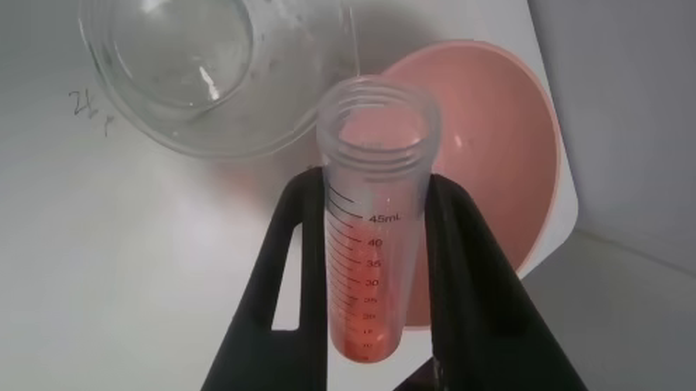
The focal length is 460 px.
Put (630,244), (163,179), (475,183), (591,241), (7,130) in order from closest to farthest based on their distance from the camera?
(7,130), (163,179), (475,183), (630,244), (591,241)

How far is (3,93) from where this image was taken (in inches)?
7.64

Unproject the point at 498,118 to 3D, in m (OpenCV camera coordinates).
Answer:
(0.086, -0.044, 0.265)

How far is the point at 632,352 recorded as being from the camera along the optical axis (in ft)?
1.34

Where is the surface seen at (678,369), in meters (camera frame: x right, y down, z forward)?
(0.270, 0.142, 0.373)

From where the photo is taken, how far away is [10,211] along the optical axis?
206mm

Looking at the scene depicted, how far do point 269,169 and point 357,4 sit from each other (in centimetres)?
10.5

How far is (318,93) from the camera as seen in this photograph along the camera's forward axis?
0.853 ft

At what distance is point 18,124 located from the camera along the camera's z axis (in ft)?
0.66

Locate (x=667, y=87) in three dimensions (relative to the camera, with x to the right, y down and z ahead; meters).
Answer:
(0.188, -0.063, 0.274)

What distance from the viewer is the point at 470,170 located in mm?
290

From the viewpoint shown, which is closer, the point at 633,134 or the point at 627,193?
the point at 633,134

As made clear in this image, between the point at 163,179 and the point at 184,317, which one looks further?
the point at 184,317

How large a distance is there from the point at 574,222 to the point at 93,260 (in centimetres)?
37.4

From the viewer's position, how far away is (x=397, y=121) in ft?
0.39

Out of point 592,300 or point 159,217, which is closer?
point 159,217

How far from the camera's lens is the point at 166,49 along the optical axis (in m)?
0.22

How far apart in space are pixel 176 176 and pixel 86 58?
2.68 inches

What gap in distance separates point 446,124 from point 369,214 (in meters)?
0.17

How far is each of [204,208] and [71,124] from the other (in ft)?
0.25

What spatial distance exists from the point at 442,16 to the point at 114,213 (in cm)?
22.1

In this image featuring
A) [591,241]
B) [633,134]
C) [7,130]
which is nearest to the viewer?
[7,130]

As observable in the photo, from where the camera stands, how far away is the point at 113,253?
0.761ft
